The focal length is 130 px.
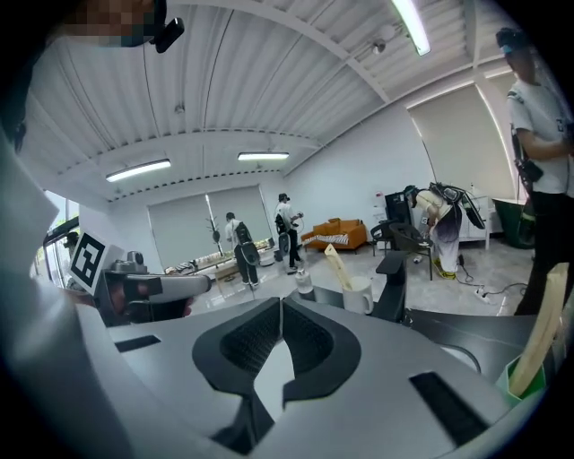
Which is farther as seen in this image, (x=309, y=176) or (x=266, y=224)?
(x=266, y=224)

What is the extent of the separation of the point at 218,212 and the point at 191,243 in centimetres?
114.8

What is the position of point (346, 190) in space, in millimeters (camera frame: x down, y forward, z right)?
(-937, 2982, 1456)

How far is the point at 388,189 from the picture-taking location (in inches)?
87.48

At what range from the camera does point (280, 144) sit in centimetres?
254.1

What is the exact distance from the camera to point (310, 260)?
305.7cm

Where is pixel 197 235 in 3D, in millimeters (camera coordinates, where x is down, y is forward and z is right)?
(151, 3383, -2431)

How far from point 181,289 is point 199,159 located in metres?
3.316

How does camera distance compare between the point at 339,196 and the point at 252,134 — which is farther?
the point at 339,196

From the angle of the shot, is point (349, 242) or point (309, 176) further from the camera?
point (309, 176)

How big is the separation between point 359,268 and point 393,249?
83.7 centimetres

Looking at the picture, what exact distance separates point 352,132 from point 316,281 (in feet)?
10.378

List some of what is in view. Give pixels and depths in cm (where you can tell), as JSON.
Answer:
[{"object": "white cup", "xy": [360, 295], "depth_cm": 30.3}, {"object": "green cup", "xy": [526, 376]}, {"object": "pale stick", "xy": [546, 322]}, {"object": "clear bottle", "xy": [305, 285]}, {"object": "toothbrush", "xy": [337, 264], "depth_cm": 34.7}, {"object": "black tap", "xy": [393, 280], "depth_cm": 23.0}]

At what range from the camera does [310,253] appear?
359.0 cm

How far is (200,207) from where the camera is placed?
3.447 m

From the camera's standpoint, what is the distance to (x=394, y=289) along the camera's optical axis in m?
0.221

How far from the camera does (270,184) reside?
4.404 meters

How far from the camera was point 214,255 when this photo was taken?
11.627ft
